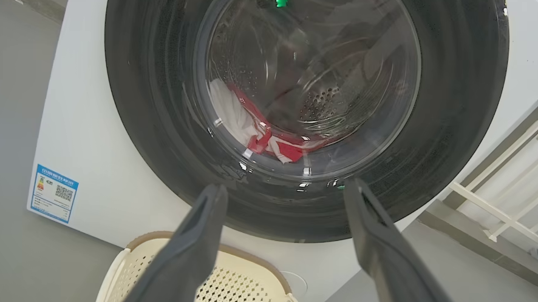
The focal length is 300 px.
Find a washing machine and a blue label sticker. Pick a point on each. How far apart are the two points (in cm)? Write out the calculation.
Washing machine: pixel (292, 58), depth ≈ 40.3 cm
Blue label sticker: pixel (54, 188), depth ≈ 44.8 cm
Offset across the image ≈ 40.8 cm
Depth offset = 44.8 - 40.3 = 4.5 cm
Straight-line distance = √(offset across the image² + depth offset²) = √(40.8² + 4.5²) = 41.0 cm
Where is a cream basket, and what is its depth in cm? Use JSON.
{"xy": [243, 299], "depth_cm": 52.5}
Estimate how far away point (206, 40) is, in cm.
36.6
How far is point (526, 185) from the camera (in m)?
1.162
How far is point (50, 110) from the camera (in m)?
0.387
